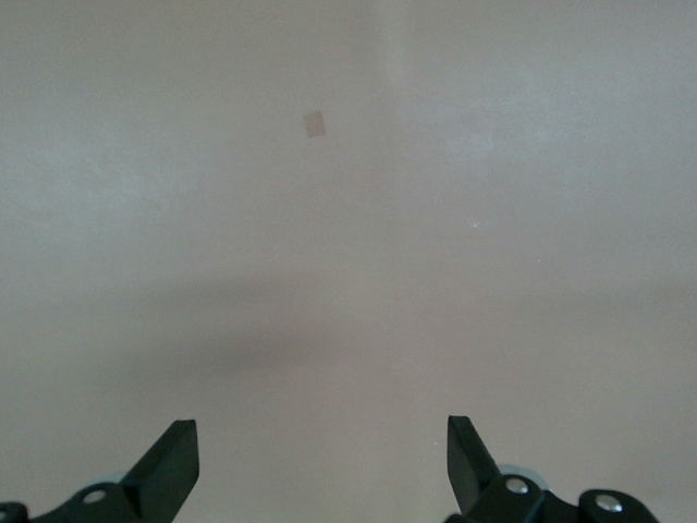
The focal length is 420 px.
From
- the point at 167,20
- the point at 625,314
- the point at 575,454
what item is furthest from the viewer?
the point at 575,454

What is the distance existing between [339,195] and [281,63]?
17.8 cm

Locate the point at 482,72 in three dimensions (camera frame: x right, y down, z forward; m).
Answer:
(0.163, -0.240, 0.520)

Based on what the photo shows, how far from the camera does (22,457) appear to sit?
0.63 metres

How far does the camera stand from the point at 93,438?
24.43 inches

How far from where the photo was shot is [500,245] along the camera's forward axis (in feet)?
1.82

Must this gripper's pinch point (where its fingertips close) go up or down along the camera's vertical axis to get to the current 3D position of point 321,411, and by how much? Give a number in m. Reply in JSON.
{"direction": "down", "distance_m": 0.145}

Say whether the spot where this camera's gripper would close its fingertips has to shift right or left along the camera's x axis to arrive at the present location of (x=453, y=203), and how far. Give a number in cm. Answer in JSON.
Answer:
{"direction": "right", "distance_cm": 14.3}

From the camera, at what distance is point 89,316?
1.933 feet

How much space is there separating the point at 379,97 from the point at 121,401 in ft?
1.83

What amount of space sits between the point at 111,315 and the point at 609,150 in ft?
2.30

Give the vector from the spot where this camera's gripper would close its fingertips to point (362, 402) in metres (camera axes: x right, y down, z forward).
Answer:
(0.025, 0.131, 0.435)

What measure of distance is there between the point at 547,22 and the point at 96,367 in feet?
2.48

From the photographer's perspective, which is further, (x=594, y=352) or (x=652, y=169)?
(x=594, y=352)

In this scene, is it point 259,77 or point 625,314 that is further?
point 625,314

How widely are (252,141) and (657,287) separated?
0.57m

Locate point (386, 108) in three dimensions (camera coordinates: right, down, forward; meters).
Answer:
(0.043, -0.199, 0.531)

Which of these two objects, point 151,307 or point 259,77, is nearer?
point 259,77

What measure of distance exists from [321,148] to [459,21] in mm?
227

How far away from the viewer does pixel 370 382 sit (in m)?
0.59

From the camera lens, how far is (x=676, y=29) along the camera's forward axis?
0.51 meters

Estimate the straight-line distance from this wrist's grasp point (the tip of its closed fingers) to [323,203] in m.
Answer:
0.42

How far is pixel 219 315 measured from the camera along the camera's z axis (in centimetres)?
58.3

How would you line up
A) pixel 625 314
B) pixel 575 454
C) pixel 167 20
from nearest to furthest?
pixel 167 20 → pixel 625 314 → pixel 575 454

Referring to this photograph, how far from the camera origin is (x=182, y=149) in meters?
0.55

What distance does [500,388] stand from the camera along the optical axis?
0.59 meters

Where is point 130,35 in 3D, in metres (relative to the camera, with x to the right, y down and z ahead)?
(-0.278, -0.290, 0.525)
